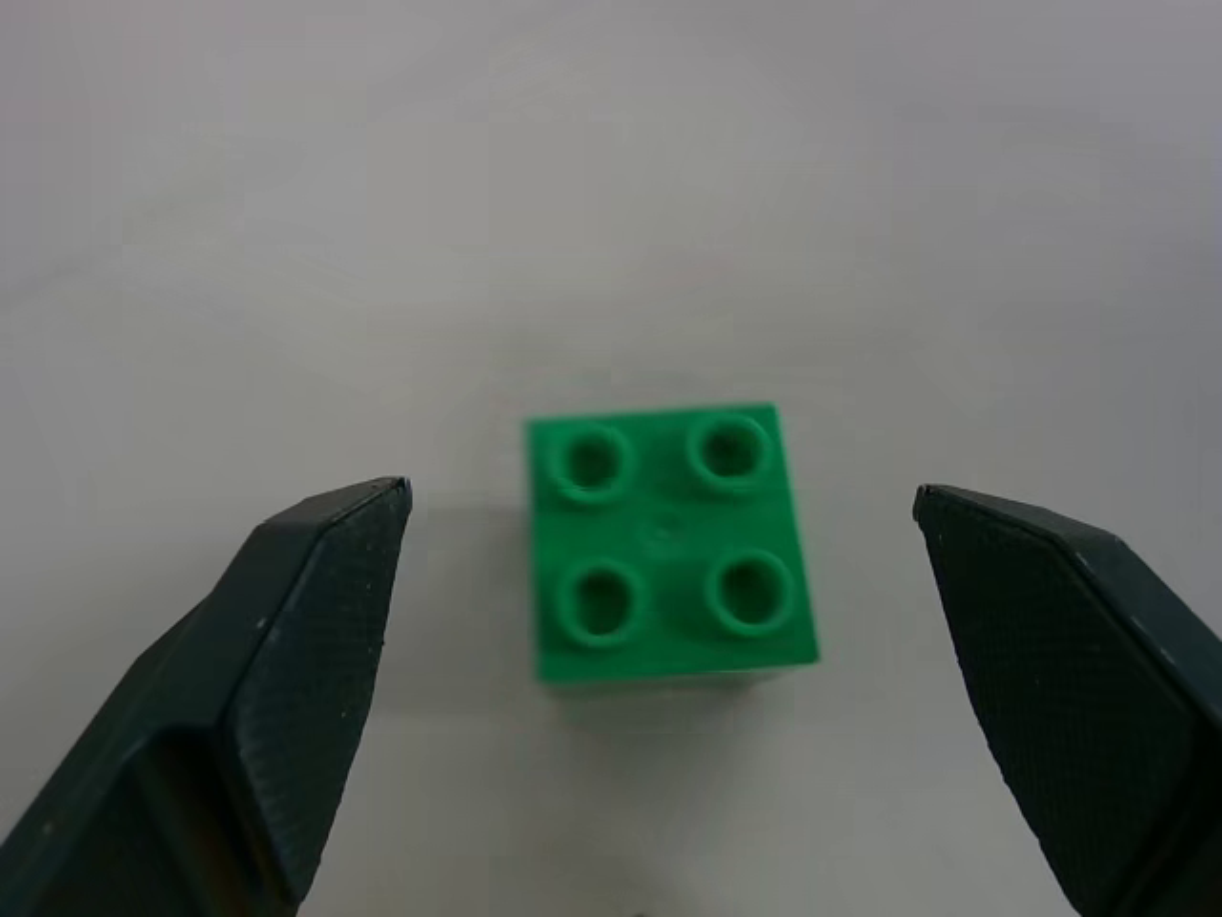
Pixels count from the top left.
Q: I'm wondering whether the green cube is less wide than 5 centimetres.
A: yes
Q: What is the depth value of the green cube? Round it.
A: 10 centimetres
